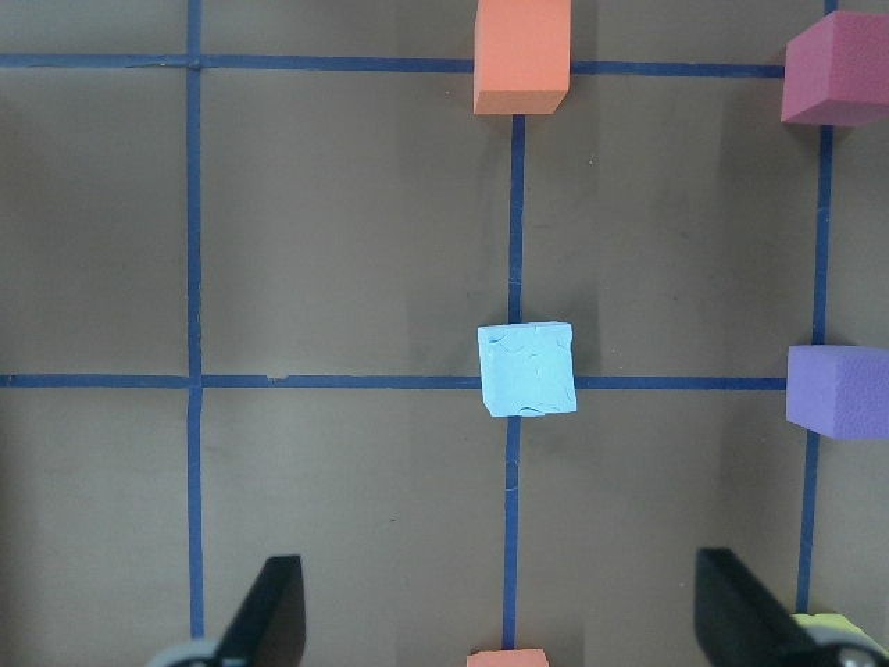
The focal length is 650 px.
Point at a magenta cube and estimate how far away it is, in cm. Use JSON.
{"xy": [834, 68], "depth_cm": 42.9}
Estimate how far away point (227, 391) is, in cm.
49.5
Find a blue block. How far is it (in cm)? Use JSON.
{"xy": [527, 370], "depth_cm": 43.8}
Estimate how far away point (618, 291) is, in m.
0.497
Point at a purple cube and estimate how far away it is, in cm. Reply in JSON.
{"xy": [836, 389], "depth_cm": 44.3}
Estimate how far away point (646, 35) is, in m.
0.483
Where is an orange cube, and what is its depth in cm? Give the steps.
Location: (521, 54)
Edge pixels: (474, 57), (570, 57)
Size in the image = 570 − 474 = 96 px
Real size ≈ 6.3 cm
Distance from the camera = focal length × real size / size in the image = 650 × 6.3 / 96 = 42.7 cm
